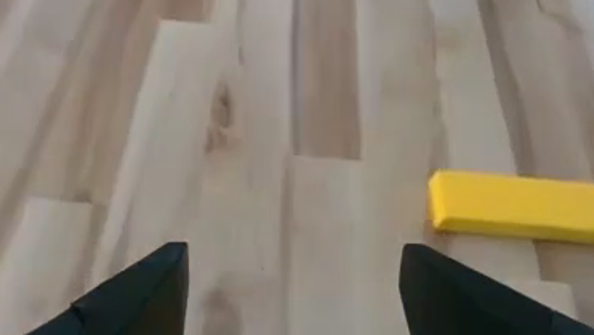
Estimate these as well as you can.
Operator: How far is the yellow bar at (x=524, y=207) to the point at (x=474, y=26)? Use cm. Round it. Reply in plain English.
Robot: From the yellow bar at (x=524, y=207) to the point at (x=474, y=26) it is 15 cm.
Operator: Where along the depth axis is the yellow bar at (x=524, y=207), counting from the camera? Use cm. Round it. Reply in plain English.
Robot: The camera's distance to the yellow bar at (x=524, y=207) comes out to 27 cm.
Operator: Along the viewing direction, how far away is the point at (x=404, y=218)? Use cm. Round it. Reply in plain English.
Robot: The camera is separated from the point at (x=404, y=218) by 28 cm.
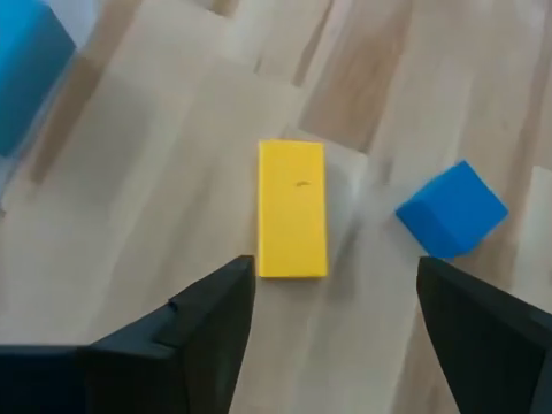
Operator: How far is the point at (x=470, y=82) to the blue cube at (x=453, y=207)? Use cm. Round it. Reply in plain English.
Robot: From the point at (x=470, y=82) to the blue cube at (x=453, y=207) it is 9 cm.
Operator: Where along the depth axis is the blue cube at (x=453, y=207), counting from the camera? Use cm. Round it. Reply in plain English.
Robot: The camera's distance to the blue cube at (x=453, y=207) comes out to 15 cm.
Operator: Along the viewing direction, how far away is the point at (x=303, y=285)? Use cm. Round it. Reply in plain English.
Robot: The camera is separated from the point at (x=303, y=285) by 17 cm.
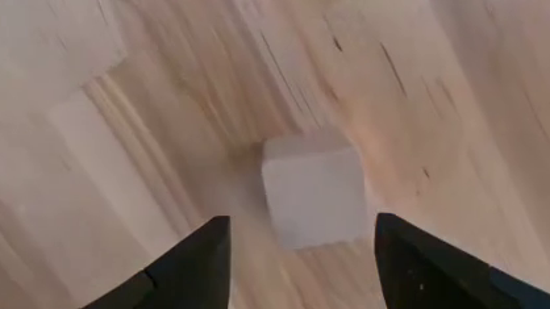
Operator: How far is the plain wood cube at (x=313, y=188) to the point at (x=517, y=282)? Use cm. Round it. Reply in plain English.
Robot: From the plain wood cube at (x=313, y=188) to the point at (x=517, y=282) it is 6 cm.
Operator: Where along the depth axis is the point at (x=124, y=239), counting from the camera? Use cm. Round it. Reply in plain English.
Robot: The camera's distance to the point at (x=124, y=239) comes out to 16 cm.
Operator: Along the viewing direction, how far away is the plain wood cube at (x=313, y=188)? Use cm. Round it. Reply in plain English.
Robot: The camera is separated from the plain wood cube at (x=313, y=188) by 13 cm.
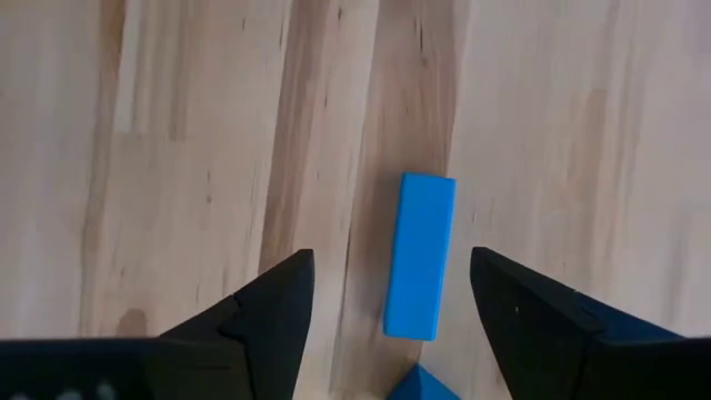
Operator: How far is the blue bar at (x=420, y=256) to the point at (x=100, y=86)? Use cm. Round it. Reply in plain English.
Robot: From the blue bar at (x=420, y=256) to the point at (x=100, y=86) it is 18 cm.
Operator: Where along the depth axis is the blue bar at (x=420, y=256), counting from the camera? Use cm. Round it. Reply in plain English.
Robot: The camera's distance to the blue bar at (x=420, y=256) comes out to 16 cm.
Operator: Along the viewing direction, how far away is the point at (x=100, y=86)? Use cm. Round it. Reply in plain English.
Robot: The camera is separated from the point at (x=100, y=86) by 19 cm.
